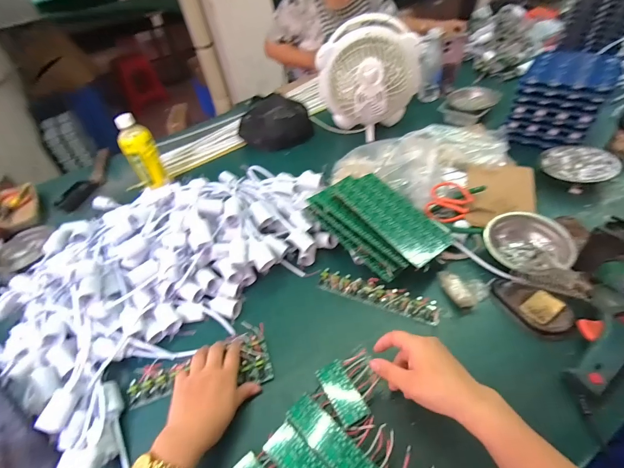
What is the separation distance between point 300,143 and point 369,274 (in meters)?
0.525

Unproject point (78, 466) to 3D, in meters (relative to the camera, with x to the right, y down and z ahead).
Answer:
(-0.285, 0.283, 0.405)

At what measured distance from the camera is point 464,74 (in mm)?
1226

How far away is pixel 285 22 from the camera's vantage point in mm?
1413

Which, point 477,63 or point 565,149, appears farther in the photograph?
point 477,63

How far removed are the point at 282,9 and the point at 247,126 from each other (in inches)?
28.27

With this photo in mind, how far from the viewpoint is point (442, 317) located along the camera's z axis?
531mm

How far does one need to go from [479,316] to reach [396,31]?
2.211 feet

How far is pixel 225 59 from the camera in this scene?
2539 mm

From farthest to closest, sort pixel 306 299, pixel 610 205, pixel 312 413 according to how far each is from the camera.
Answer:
pixel 610 205 > pixel 306 299 > pixel 312 413

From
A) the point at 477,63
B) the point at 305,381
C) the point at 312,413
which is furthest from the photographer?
the point at 477,63

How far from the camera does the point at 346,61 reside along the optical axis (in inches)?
31.91

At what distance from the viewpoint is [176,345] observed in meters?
0.551

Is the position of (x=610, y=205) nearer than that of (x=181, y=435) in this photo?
No

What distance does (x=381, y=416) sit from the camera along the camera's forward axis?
420mm

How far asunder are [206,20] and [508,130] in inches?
90.33

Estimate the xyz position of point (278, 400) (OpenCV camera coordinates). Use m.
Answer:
(-0.047, 0.235, 0.468)

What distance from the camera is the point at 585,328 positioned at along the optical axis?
44.7cm

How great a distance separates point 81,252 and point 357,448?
545 mm

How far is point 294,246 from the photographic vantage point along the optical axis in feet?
2.056

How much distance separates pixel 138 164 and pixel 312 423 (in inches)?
26.81

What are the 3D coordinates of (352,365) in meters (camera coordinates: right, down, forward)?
(0.057, 0.184, 0.467)

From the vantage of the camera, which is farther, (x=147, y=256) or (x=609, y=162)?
(x=609, y=162)
